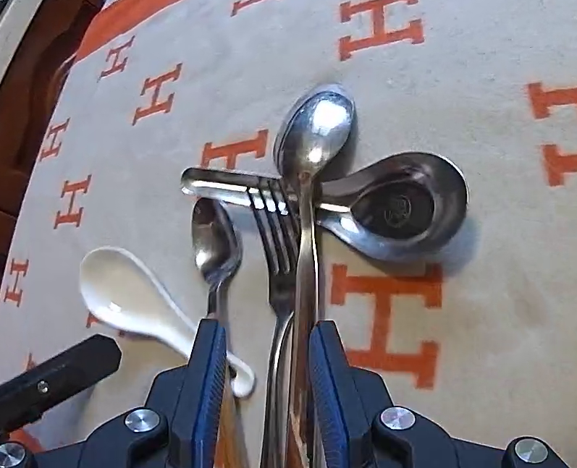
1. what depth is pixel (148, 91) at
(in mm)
Approx. 315 millimeters
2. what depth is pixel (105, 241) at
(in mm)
Approx. 282 millimeters
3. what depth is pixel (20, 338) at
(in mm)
Approx. 322 millimeters
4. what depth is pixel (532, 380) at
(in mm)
Approx. 123 millimeters
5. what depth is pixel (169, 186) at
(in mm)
Approx. 258 millimeters
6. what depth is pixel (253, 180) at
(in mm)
Approx. 196 millimeters
